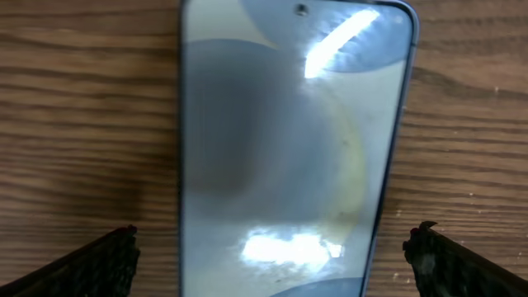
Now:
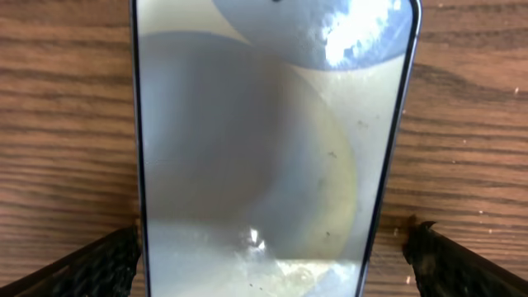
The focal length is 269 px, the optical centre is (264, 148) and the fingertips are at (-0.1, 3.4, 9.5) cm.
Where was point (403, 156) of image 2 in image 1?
[404, 146]
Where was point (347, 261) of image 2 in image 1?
[359, 233]
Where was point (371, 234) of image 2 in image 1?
[379, 211]
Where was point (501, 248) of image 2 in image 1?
[489, 226]
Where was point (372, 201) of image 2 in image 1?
[378, 184]
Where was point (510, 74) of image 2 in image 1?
[491, 76]
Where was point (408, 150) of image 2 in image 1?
[408, 140]
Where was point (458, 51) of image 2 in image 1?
[448, 57]
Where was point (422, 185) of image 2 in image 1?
[420, 170]
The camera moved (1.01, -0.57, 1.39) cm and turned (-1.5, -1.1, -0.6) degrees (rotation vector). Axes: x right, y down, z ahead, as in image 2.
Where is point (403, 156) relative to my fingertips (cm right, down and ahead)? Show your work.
Same point in image 1: (404, 146)
Lens distortion: small
Without the rotation = (404, 146) rotated by (1.5, 1.1, 0.6) degrees = (411, 140)
Parallax in y = 140 − 156 = -16 px
Pixels from centre = 140 − 148 = -8 px
Depth = (focal length × move down − pixels from centre × move ahead) ÷ parallax = (269 × (-0.57) − (-8) × 1.39) ÷ (-16) = (-153.33 − (-11.12)) ÷ (-16) = -142.21 ÷ (-16) = 8.9 cm
Right of the camera = (x − centre x) × depth ÷ focal length = (403 − 264) × 8.9 ÷ 269 = 4.6 cm
Down from the camera = (y − centre y) × depth ÷ focal length = (156 − 148) × 8.9 ÷ 269 = 0.3 cm
Offset = (right, down, depth) − fingertips = (4.6, 0.3, 8.9) − (-0.1, 3.4, 9.5) = (4.7, -3.1, -0.6) cm
Between the fingers? no
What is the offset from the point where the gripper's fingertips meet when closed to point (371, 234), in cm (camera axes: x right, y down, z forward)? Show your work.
Same point in image 1: (379, 211)
Lens distortion: small
Without the rotation = (379, 211) rotated by (1.5, 1.1, 0.6) degrees = (384, 205)
Parallax in y = 205 − 234 = -29 px
Pixels from centre = 205 − 148 = 57 px
Depth = (focal length × move down − pixels from centre × move ahead) ÷ parallax = (269 × (-0.57) − 57 × 1.39) ÷ (-29) = (-153.33 − 79.23) ÷ (-29) = -232.56 ÷ (-29) = 8.0 cm
Right of the camera = (x − centre x) × depth ÷ focal length = (371 − 264) × 8.0 ÷ 269 = 3.2 cm
Down from the camera = (y − centre y) × depth ÷ focal length = (234 − 148) × 8.0 ÷ 269 = 2.6 cm
Offset = (right, down, depth) − fingertips = (3.2, 2.6, 8.0) − (-0.1, 3.4, 9.5) = (3.3, -0.8, -1.5) cm
Between the fingers? maybe
